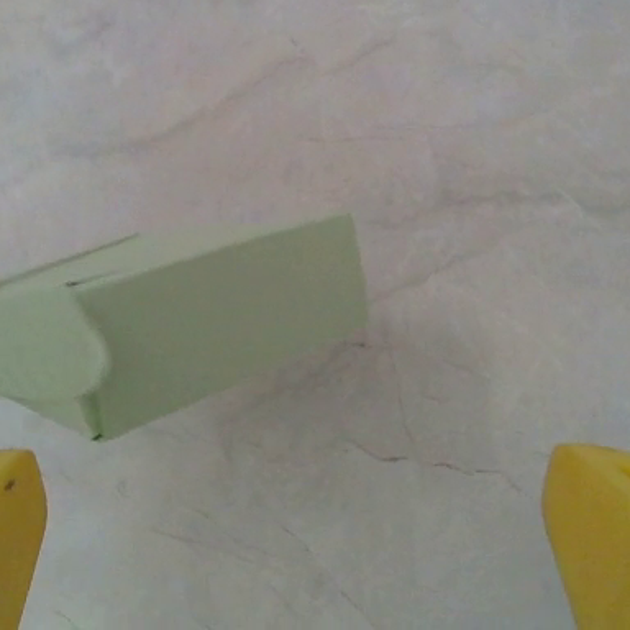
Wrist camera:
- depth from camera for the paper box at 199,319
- About 18cm
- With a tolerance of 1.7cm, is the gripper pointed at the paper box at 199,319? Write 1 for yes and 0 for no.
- 0
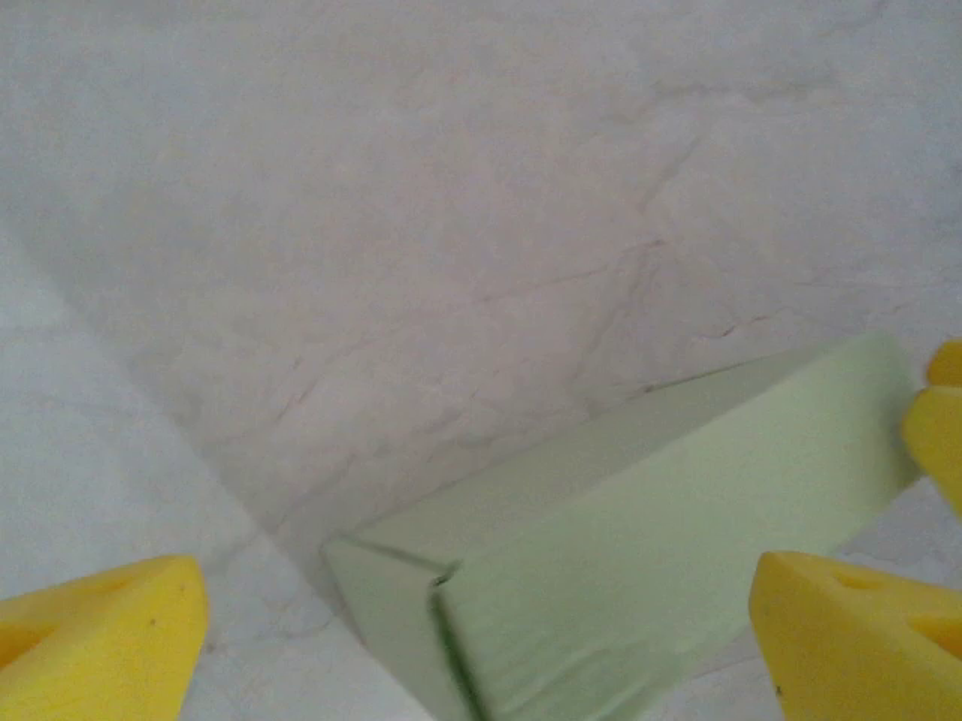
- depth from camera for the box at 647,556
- About 12cm
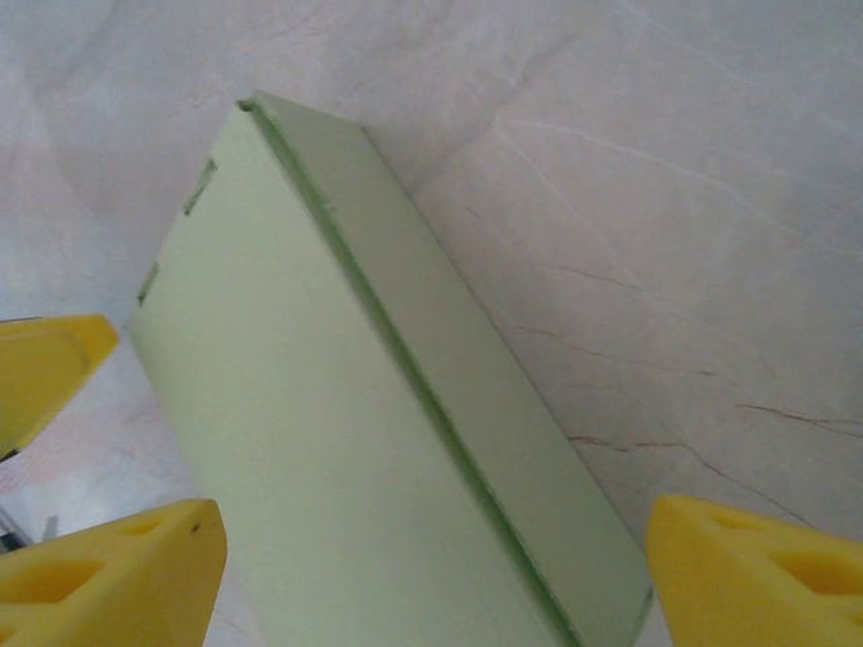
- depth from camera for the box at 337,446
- About 13cm
